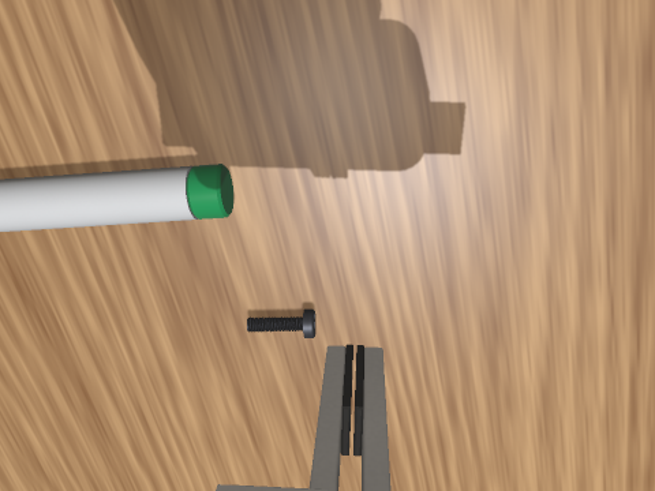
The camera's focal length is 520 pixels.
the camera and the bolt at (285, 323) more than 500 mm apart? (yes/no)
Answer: No.
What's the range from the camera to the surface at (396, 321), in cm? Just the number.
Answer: 20.8
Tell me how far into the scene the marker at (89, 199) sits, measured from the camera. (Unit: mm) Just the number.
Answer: 178
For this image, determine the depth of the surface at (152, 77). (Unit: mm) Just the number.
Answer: 180
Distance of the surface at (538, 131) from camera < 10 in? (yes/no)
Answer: Yes.
